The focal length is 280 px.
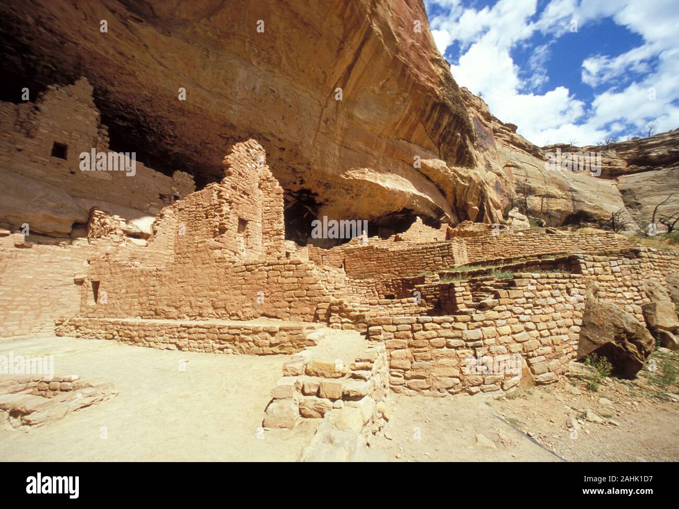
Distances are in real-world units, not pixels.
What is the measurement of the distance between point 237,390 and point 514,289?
194 inches

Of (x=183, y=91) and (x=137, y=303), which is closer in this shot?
(x=137, y=303)

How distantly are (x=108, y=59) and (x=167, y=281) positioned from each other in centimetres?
803

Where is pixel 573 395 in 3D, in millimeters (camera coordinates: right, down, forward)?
(3786, 2289, 4500)

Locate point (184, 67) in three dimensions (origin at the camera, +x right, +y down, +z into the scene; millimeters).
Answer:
(-5642, -6818, 10086)

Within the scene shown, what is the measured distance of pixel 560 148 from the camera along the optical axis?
98.6 ft

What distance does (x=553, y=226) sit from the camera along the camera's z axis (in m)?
22.7

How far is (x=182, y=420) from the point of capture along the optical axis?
3.26m

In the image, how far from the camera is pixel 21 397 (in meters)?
3.71

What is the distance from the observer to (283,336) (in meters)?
5.23

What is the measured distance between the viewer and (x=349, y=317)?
5.45 metres

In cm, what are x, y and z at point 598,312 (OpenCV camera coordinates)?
(501, 113, 537)

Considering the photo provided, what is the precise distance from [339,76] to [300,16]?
2639 mm

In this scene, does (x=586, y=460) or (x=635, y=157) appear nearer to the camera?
(x=586, y=460)

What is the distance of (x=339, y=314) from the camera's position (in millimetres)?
5539

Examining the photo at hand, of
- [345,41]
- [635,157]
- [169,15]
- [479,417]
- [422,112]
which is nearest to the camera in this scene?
[479,417]

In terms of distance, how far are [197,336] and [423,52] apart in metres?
15.9

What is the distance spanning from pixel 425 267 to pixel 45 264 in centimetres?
1239

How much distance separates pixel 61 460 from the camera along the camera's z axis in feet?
8.26

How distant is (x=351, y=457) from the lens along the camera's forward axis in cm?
221

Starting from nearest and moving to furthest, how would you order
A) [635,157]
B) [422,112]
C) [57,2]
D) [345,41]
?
[57,2], [345,41], [422,112], [635,157]

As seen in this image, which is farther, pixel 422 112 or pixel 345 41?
pixel 422 112

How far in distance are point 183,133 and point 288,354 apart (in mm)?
11021
